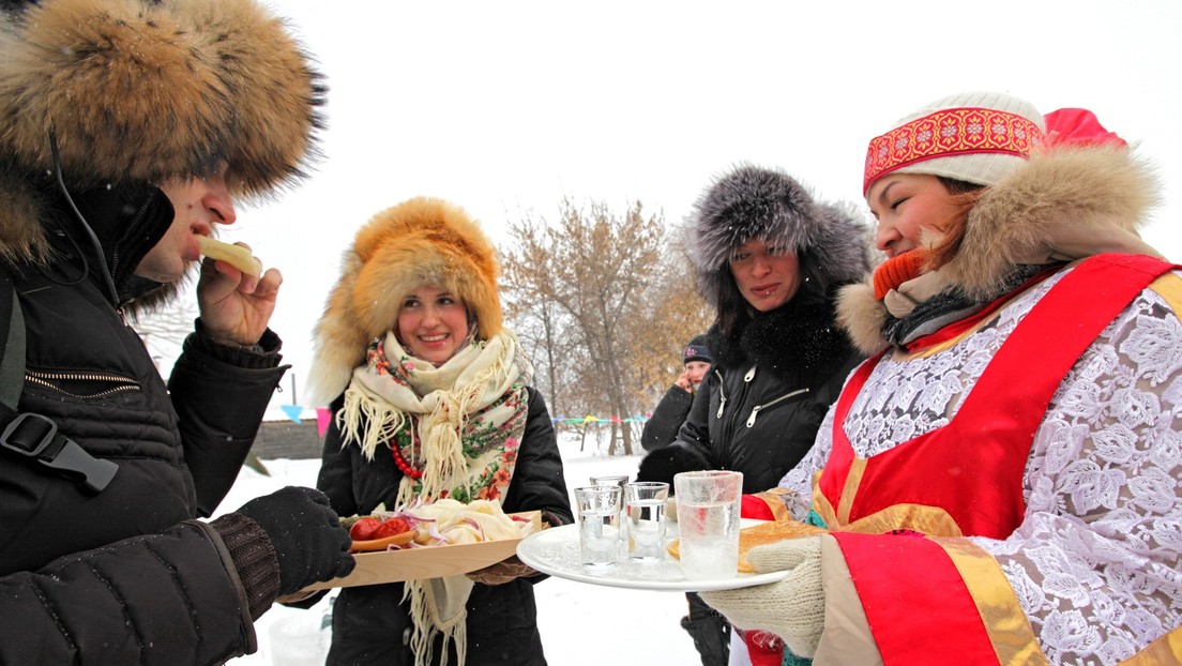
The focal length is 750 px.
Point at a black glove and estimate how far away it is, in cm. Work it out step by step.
Location: (303, 536)
Opposite edges: (271, 494), (333, 577)
Span in pixels = sqrt((333 - 271)^2 + (577 - 494)^2) = 104 px
Physical span ≈ 11.9 cm
Distance = focal length * physical span / span in pixels = 750 * 11.9 / 104 = 85.8 cm
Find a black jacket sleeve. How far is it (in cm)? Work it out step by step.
Location: (220, 408)
Opposite edges: (201, 515), (231, 349)
Span in pixels = sqrt((231 - 201)^2 + (515 - 349)^2) = 169 px
Physical span ≈ 22.8 cm
Distance = focal length * physical span / span in pixels = 750 * 22.8 / 169 = 101.2 cm
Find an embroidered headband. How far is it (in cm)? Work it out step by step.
Location: (952, 139)
Opposite edges: (866, 154), (1036, 125)
Span in pixels = sqrt((1036 - 866)^2 + (154 - 125)^2) = 172 px
Physical span ≈ 21.6 cm
Distance = focal length * physical span / span in pixels = 750 * 21.6 / 172 = 94.2 cm
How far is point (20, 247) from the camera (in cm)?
67.9
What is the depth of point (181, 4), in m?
0.792
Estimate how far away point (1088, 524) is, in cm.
64.2
